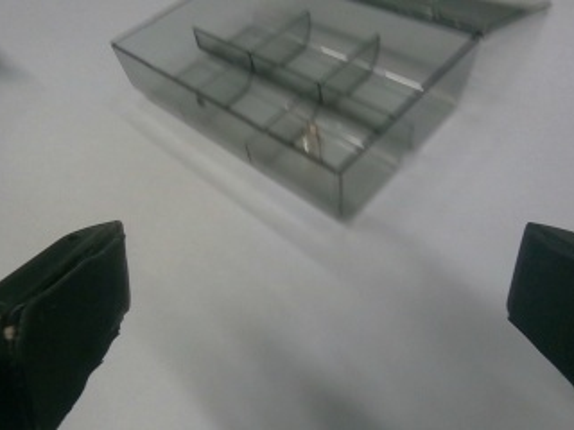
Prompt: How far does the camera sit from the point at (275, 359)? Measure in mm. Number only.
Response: 165

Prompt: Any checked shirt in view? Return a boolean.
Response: false

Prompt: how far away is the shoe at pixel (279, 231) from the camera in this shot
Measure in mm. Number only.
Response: not visible

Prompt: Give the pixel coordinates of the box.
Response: (300, 88)

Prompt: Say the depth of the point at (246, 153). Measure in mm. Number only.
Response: 217

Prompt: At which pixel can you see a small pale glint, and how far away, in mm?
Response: (311, 138), 233mm

